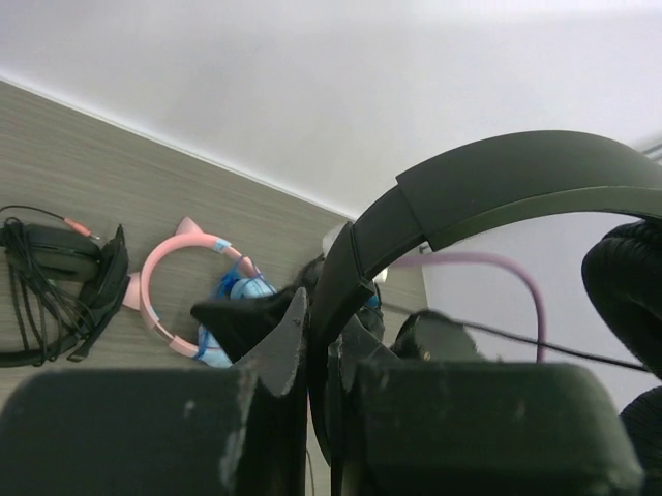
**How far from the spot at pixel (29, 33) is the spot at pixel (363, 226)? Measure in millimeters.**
About 590 millimeters apart.

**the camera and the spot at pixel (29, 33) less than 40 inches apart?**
Yes

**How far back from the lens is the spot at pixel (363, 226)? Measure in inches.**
The spot at pixel (363, 226) sits about 3.9 inches away.

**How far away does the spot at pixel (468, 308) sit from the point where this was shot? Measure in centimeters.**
98.5 centimeters, roughly.

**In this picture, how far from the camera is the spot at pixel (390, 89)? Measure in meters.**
It's about 0.606 meters away.

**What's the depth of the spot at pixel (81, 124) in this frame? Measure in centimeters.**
Around 57.1 centimeters.

